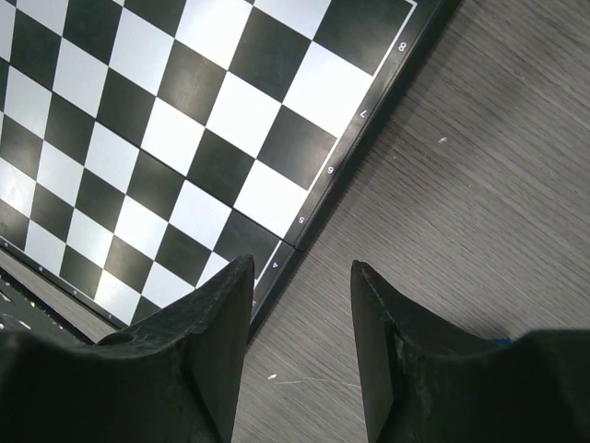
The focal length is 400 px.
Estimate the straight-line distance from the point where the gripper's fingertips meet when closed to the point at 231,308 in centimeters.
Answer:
4.5

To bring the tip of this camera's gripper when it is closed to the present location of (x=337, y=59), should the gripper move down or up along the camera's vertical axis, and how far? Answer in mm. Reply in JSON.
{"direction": "up", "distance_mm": 90}

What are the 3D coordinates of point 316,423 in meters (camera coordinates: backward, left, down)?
(-0.284, -0.016, 0.145)

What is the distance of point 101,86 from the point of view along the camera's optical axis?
0.22m

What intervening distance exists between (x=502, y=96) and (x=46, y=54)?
0.24 meters

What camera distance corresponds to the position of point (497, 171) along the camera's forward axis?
18.7cm

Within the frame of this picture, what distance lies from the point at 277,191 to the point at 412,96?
0.08 meters

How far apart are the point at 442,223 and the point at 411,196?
0.02 m

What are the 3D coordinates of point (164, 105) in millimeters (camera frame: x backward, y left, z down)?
(-214, 69, -62)

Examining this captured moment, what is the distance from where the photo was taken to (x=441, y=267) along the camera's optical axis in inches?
8.38

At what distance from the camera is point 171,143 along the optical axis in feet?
0.72

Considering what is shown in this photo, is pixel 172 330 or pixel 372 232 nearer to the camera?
pixel 172 330

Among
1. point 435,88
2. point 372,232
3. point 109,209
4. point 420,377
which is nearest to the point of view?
point 420,377

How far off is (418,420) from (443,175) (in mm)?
155

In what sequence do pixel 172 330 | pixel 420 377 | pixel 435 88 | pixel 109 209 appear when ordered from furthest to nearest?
pixel 109 209, pixel 435 88, pixel 172 330, pixel 420 377

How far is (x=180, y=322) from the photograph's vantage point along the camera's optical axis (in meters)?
0.09

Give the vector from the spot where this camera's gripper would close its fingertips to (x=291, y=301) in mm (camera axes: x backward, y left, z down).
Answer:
(-104, 4, 33)

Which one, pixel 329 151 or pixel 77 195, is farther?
pixel 77 195

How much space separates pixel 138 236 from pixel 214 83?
0.11 m

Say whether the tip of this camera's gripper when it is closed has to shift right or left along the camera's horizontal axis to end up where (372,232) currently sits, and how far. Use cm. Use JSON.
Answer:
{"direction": "right", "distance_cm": 4.1}

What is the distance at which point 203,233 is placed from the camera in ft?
0.77

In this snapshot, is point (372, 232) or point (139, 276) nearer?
point (372, 232)

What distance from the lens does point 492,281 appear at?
207mm

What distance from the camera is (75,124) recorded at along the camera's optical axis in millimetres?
237

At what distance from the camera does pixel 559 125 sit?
0.17 meters

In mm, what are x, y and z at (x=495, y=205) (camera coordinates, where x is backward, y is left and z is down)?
(-192, -99, -8)

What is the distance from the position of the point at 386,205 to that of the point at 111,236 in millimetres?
175
